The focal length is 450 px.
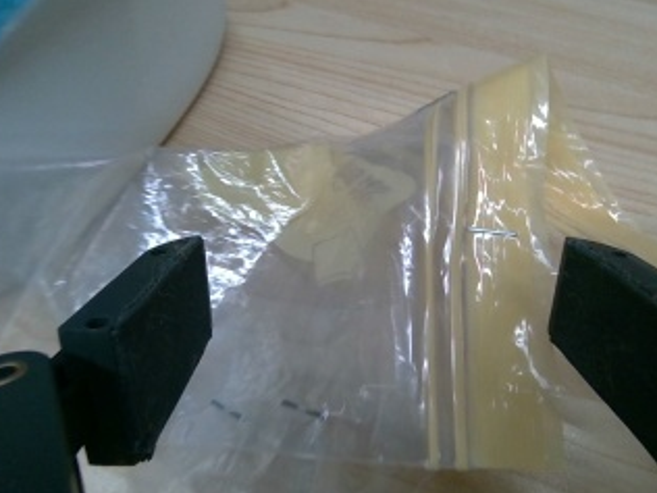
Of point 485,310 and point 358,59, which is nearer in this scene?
point 485,310

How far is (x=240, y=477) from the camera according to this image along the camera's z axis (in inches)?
4.45

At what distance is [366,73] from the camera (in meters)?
0.17

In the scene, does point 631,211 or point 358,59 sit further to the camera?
point 358,59

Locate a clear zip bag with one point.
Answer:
(369, 342)

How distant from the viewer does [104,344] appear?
0.06m

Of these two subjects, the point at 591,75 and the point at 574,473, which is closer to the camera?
the point at 574,473

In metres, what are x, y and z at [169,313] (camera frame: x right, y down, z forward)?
(-0.027, 0.011, 0.076)

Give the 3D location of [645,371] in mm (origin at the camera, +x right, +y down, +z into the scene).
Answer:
(49, 19, 68)

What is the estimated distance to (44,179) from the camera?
124mm

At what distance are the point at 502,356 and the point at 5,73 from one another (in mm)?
126

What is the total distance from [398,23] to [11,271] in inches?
6.54

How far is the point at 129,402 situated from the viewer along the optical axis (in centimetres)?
6.5

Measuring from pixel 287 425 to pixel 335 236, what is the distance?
0.05 meters

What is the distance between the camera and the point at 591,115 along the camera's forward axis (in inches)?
6.22

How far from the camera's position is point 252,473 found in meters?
0.11

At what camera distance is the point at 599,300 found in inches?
3.08
